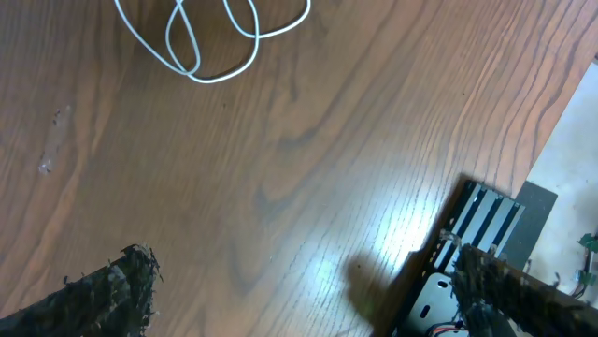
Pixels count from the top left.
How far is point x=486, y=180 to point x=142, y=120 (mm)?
388 millimetres
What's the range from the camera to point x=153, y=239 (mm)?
346 millimetres
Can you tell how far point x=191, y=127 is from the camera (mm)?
332 millimetres
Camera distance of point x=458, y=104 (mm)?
329 millimetres
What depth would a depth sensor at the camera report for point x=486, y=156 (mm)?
336 millimetres
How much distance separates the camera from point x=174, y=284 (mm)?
351 millimetres
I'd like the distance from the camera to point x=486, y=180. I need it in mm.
339 millimetres
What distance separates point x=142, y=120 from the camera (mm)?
331 millimetres
